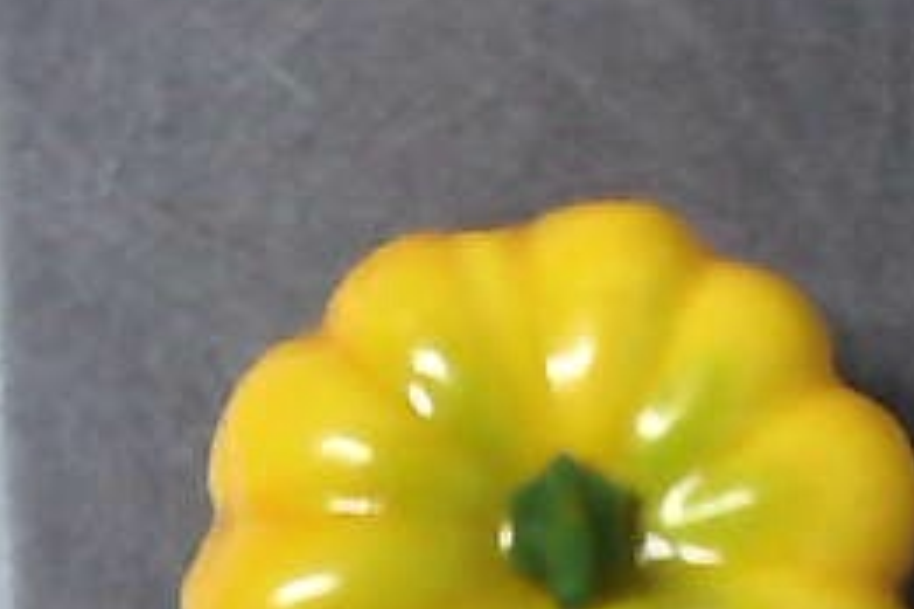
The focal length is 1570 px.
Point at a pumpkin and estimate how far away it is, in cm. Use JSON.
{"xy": [558, 579], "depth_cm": 15.3}
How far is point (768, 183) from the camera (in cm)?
22.0
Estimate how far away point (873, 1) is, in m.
0.226
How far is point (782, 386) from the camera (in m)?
0.163
